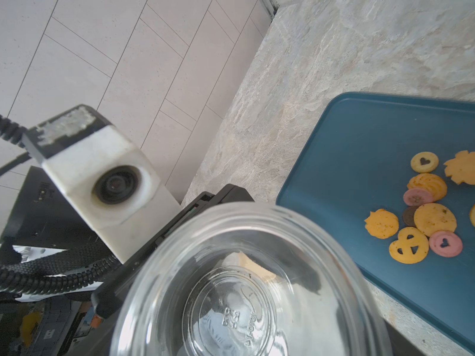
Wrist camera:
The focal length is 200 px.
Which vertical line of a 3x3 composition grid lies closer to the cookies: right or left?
Right.
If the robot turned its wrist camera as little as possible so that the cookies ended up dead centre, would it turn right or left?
Right.
